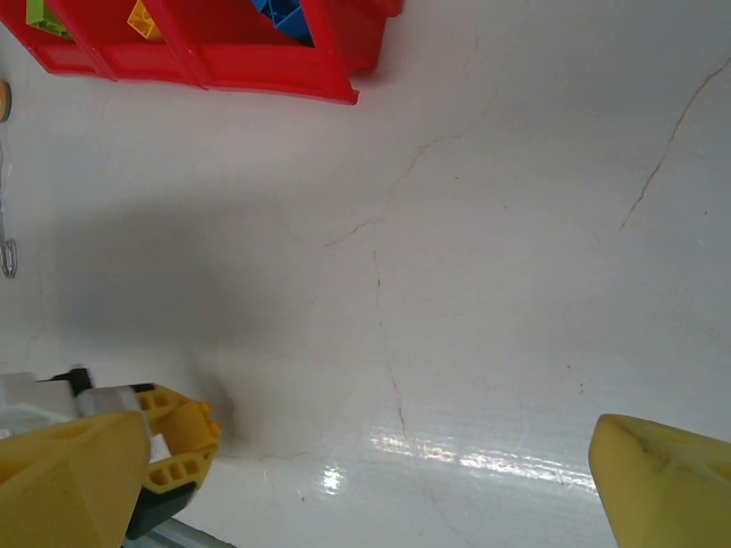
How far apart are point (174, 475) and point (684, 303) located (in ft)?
0.942

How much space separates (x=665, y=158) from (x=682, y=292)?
0.054 meters

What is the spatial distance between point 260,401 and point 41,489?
0.827 ft

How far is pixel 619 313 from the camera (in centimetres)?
18.6

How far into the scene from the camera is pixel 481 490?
0.730 ft

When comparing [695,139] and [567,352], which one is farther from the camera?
[567,352]

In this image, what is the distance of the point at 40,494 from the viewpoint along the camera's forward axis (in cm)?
6.6

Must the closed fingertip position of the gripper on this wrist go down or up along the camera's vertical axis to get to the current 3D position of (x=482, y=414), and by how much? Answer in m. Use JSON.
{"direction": "down", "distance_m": 0.036}

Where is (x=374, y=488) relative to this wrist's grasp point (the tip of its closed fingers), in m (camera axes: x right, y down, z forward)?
(0.005, 0.090, 0.165)

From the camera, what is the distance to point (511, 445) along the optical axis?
213 millimetres

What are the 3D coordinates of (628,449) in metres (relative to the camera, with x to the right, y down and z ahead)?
(0.049, 0.032, 0.082)

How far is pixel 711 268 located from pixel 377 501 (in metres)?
0.203

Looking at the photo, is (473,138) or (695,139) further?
(473,138)

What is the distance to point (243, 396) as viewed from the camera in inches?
12.61

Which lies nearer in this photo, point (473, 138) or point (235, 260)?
point (473, 138)

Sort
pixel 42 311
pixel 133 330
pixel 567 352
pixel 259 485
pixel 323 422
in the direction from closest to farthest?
pixel 567 352, pixel 323 422, pixel 259 485, pixel 133 330, pixel 42 311

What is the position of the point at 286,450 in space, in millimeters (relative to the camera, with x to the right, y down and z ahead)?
(-51, 118, 298)

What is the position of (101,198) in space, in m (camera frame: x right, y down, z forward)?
(-0.253, -0.073, 0.429)

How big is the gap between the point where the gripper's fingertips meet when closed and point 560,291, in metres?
0.139

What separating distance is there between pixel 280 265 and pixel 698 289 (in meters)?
0.222

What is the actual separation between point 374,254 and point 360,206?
29 mm

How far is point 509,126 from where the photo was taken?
0.688 ft

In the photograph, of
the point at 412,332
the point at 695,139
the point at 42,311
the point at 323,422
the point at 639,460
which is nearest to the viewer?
the point at 639,460

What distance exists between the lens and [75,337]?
1.531 feet

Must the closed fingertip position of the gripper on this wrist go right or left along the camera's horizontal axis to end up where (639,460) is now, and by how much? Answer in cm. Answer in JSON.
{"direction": "right", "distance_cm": 4.8}

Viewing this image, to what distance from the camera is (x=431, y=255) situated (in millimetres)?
234

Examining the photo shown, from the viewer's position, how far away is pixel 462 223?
224 mm
